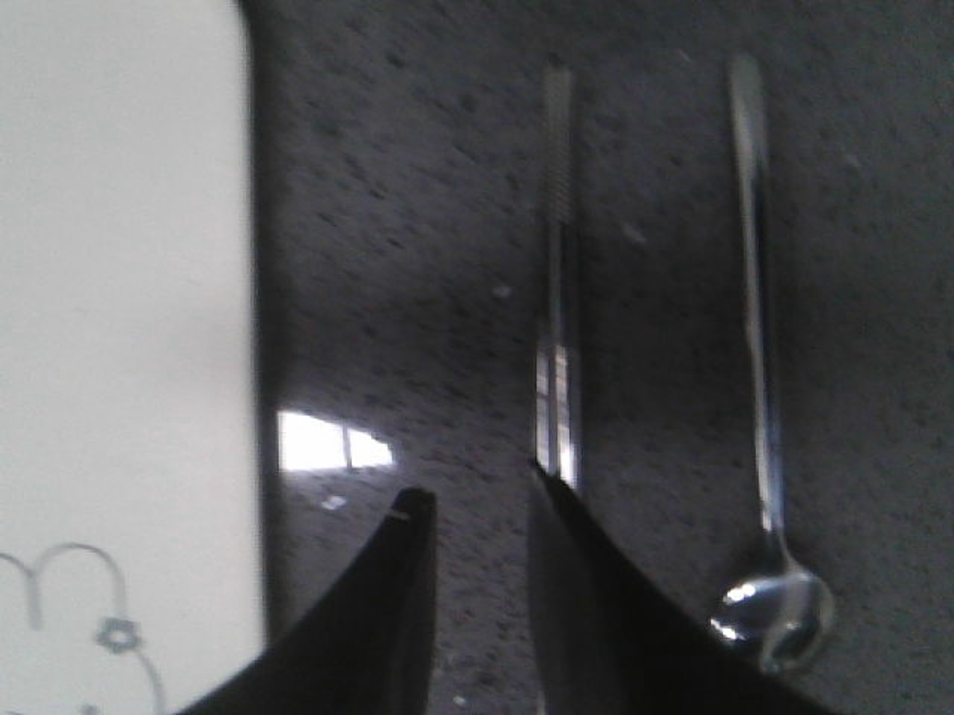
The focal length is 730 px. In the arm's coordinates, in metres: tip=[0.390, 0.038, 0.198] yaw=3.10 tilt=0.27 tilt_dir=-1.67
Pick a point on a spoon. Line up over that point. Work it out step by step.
Spoon: at (772, 617)
Going straight down, the gripper lands at: (483, 431)
Offset right in the picture ≈ 0.080 m
Offset up in the picture ≈ -0.058 m
Picture right, in the arm's axes = (cos(yaw), sin(yaw)) = (cos(3.10), sin(3.10)) = (-0.999, 0.042)
Picture up, in the arm's axes = (-sin(yaw), cos(yaw)) = (-0.042, -0.999)
Move = offset right × picture right + offset up × picture up = 0.080 × (-0.999, 0.042) + (-0.058) × (-0.042, -0.999) = (-0.077, 0.061) m
New position = tip + move = (0.390, 0.038) + (-0.077, 0.061) = (0.313, 0.099) m
Distance to move = √((-0.077)² + 0.061²) = 0.098 m
Lined up before the move (within 0.02 m)? 0.098 ≥ 0.02, so no
